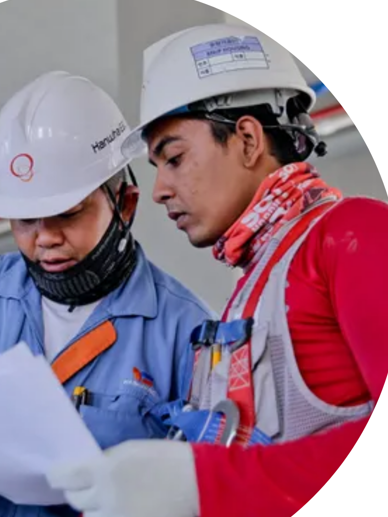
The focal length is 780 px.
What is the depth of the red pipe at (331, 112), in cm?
234.8
